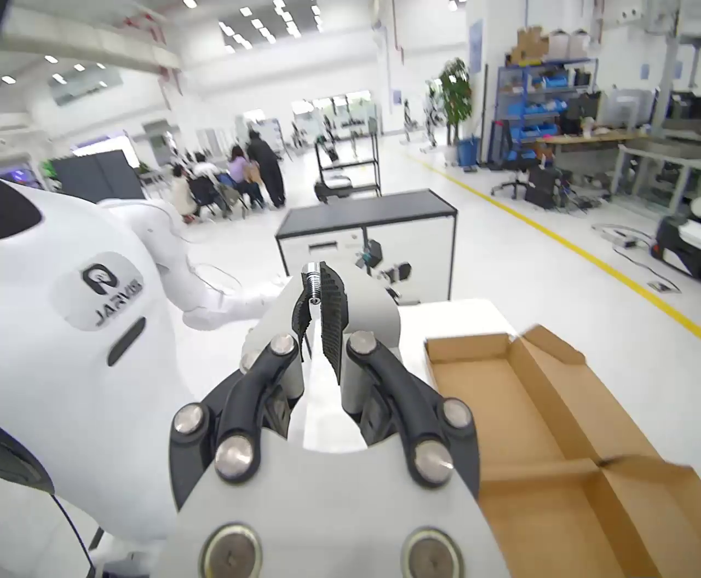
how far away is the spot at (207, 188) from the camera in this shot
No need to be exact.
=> 4.4 metres
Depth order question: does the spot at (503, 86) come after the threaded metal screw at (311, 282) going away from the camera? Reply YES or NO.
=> YES
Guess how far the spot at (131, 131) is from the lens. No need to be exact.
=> 5.4 metres
